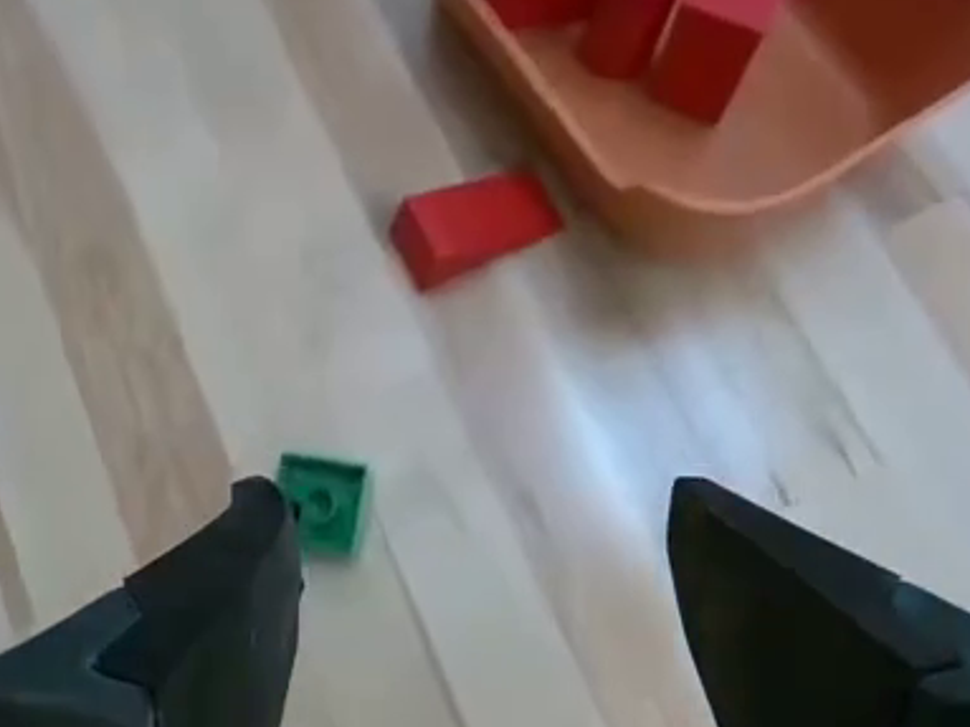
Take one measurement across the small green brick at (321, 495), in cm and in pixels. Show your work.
Physical size ≈ 3.6 cm
Edges: (315, 556), (325, 458)
Size in pixels = √((325 - 315)² + (556 - 458)²) = 99 px
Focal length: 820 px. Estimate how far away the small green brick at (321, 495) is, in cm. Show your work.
Distance = focal length × physical size / size in pixels = 820 × 3.6 / 99 = 29.8 cm
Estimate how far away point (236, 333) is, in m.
0.329
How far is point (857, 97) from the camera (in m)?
0.323
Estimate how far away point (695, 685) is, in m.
0.284
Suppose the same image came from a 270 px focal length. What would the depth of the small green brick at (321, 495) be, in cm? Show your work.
Distance = focal length × physical size / size in pixels = 270 × 3.6 / 99 = 9.8 cm
